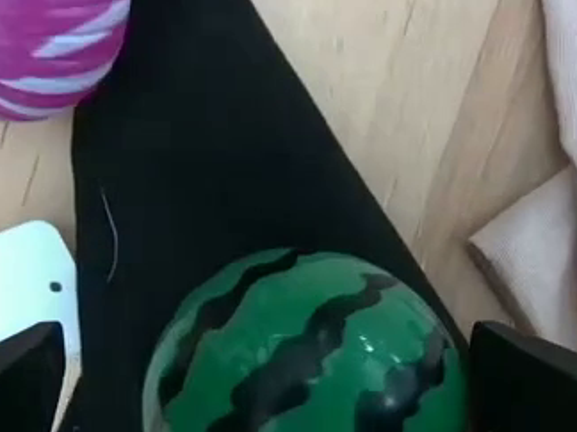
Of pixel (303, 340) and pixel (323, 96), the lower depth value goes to pixel (303, 340).
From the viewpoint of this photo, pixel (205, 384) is 3.6 inches away.
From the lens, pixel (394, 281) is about 4.1 inches away.
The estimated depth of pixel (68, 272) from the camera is 5.3 inches.
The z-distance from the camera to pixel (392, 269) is 5.6 inches.
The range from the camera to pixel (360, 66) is 5.5 inches.
